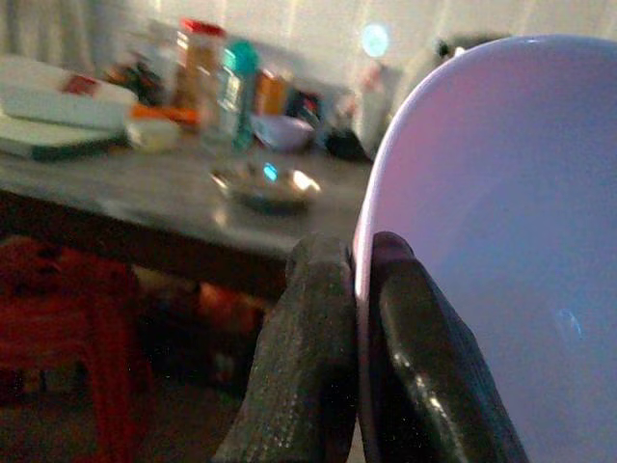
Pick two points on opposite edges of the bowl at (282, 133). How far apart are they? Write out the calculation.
True size ≈ 13.8 cm
Edges: (255, 133), (313, 133)
Size in pixels = 313 - 255 = 58 px
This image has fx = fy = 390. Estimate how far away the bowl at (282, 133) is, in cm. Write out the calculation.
Depth = focal length · true size / size in pixels = 390 · 13.8 / 58 = 92.8 cm
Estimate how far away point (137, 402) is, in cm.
103.6
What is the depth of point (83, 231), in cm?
47.6
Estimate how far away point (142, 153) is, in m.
0.671
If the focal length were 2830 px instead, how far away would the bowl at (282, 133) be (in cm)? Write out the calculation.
Depth = focal length · true size / size in pixels = 2830 · 13.8 / 58 = 673.3 cm
